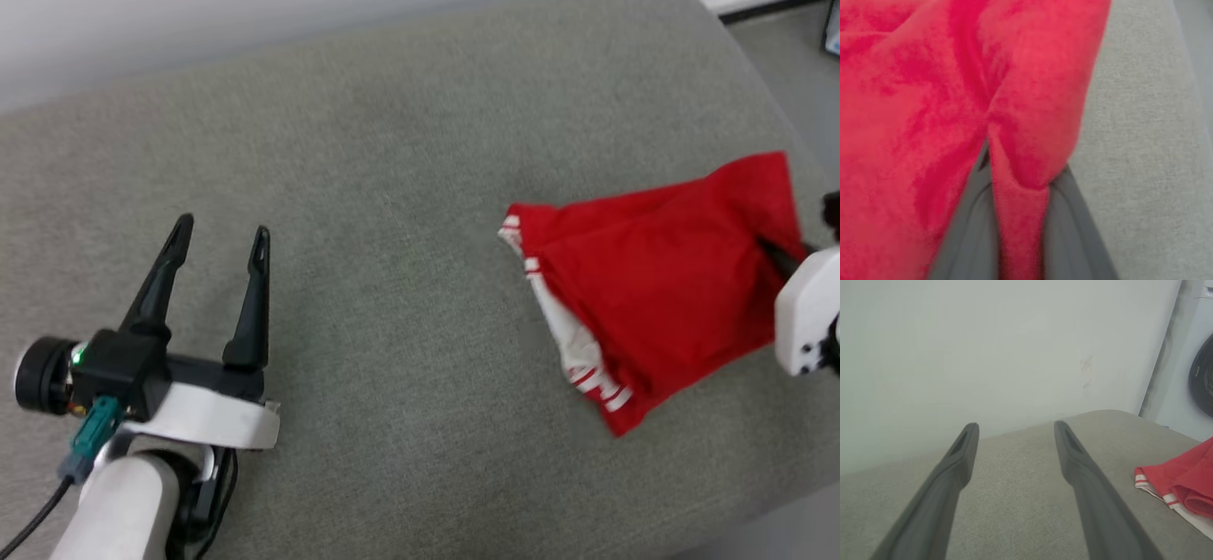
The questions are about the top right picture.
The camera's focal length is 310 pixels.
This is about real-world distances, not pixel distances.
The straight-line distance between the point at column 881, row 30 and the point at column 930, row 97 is 0.06 meters.
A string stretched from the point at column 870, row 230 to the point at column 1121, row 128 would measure 0.17 meters.
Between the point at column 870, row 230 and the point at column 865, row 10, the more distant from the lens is the point at column 865, row 10.
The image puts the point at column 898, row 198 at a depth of 0.14 meters.
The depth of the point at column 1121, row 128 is 0.22 meters.
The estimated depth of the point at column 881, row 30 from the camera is 0.16 meters.
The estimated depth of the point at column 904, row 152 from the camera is 0.14 meters.
